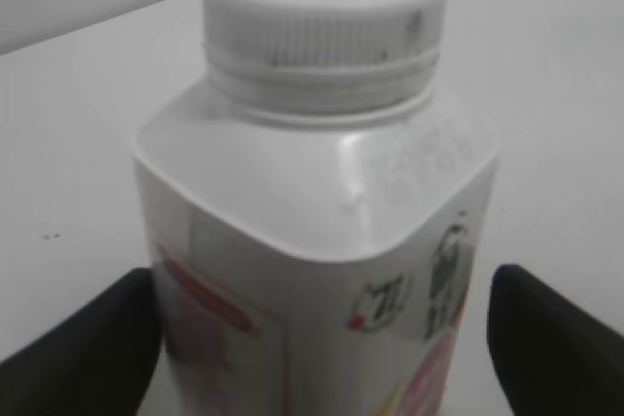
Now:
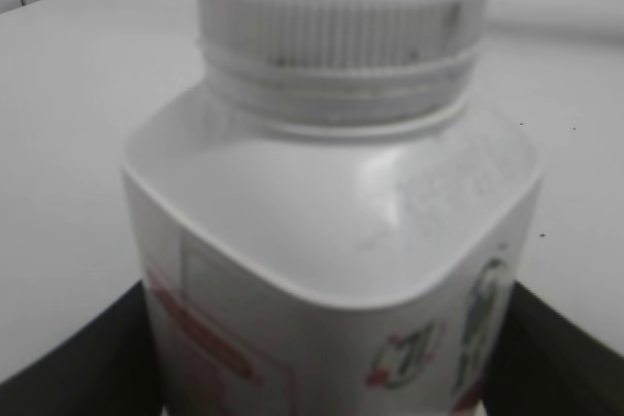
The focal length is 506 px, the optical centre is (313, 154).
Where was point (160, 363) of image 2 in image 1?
on the gripper
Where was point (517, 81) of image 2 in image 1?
out of view
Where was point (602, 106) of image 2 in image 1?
out of view
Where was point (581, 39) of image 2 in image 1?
out of view
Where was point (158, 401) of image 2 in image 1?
on the gripper
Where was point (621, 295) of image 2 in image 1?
out of view
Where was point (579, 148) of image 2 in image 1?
out of view
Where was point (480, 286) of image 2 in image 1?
on the gripper
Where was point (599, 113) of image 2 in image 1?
out of view
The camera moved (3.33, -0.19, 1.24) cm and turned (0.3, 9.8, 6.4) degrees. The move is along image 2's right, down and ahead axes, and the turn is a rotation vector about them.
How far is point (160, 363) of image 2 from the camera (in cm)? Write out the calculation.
Match in image 1: it moves with the camera, so can't triangulate
Depth by eye ~ 10.0 cm
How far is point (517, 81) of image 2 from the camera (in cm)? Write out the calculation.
Match in image 1: out of view, so can't triangulate
Depth by eye ~ 40.3 cm
